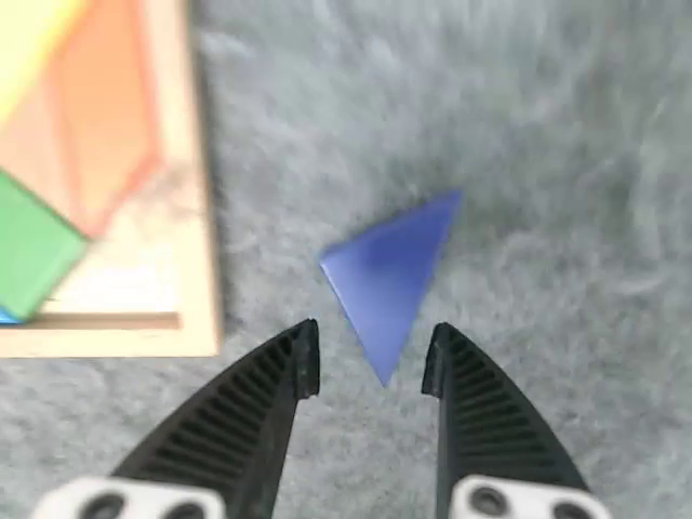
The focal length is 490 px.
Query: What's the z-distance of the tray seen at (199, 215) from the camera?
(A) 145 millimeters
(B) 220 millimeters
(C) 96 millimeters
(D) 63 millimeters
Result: A
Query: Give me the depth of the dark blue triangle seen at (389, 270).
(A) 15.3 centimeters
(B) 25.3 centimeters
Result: A
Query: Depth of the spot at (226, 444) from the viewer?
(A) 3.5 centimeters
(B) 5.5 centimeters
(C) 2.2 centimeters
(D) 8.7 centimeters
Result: D
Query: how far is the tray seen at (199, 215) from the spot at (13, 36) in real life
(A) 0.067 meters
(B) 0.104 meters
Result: A
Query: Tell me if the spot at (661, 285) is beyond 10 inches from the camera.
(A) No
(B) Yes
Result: A
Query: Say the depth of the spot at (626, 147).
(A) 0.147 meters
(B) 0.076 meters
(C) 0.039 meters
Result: A
